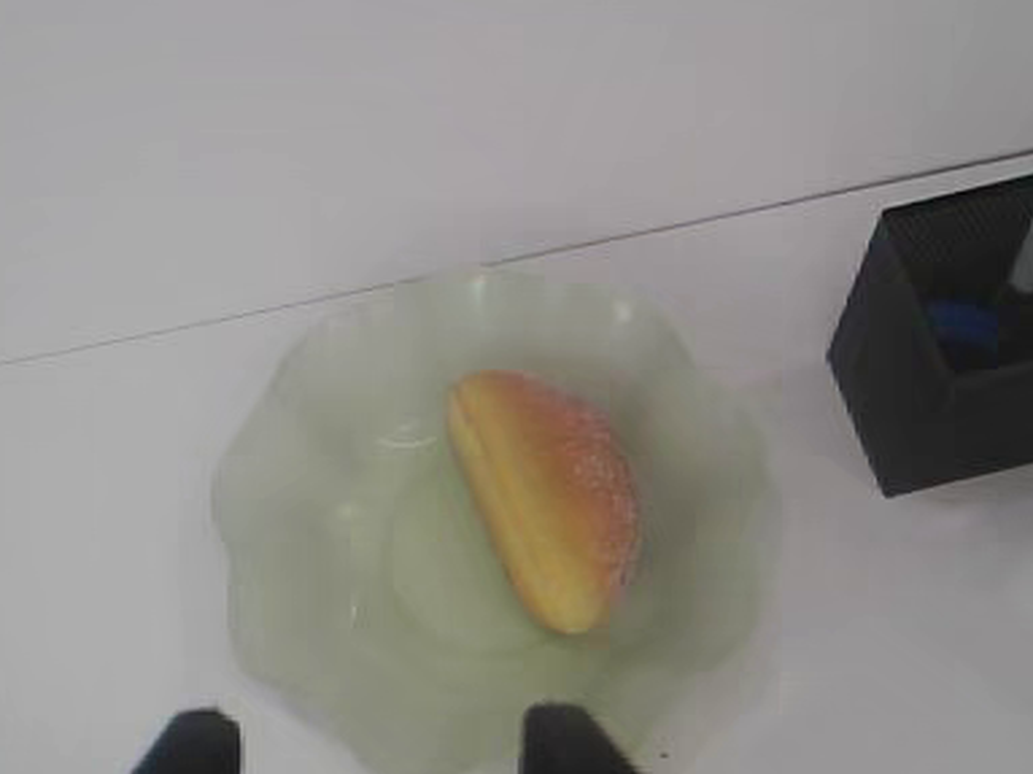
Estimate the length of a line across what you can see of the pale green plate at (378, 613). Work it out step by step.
True size: about 21.6 cm
Edge pixels: (230, 566), (763, 469)
Size in pixels = sqrt((763 - 230)^2 + (566 - 469)^2) = 542 px
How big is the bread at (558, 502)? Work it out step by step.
True size: about 10.7 cm
Edge pixels: (503, 372), (607, 615)
Size in pixels = sqrt((607 - 503)^2 + (615 - 372)^2) = 264 px
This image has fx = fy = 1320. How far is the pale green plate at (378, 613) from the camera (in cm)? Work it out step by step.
Distance from the camera = focal length * true size / size in pixels = 1320 * 21.6 / 542 = 52.6 cm
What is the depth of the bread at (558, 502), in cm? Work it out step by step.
Distance from the camera = focal length * true size / size in pixels = 1320 * 10.7 / 264 = 53.5 cm
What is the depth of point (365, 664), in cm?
53.5
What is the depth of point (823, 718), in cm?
52.4
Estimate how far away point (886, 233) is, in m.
0.49
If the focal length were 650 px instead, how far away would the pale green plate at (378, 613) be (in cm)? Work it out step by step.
Distance from the camera = focal length * true size / size in pixels = 650 * 21.6 / 542 = 25.9 cm
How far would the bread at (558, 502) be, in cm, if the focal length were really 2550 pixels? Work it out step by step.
Distance from the camera = focal length * true size / size in pixels = 2550 * 10.7 / 264 = 103.4 cm
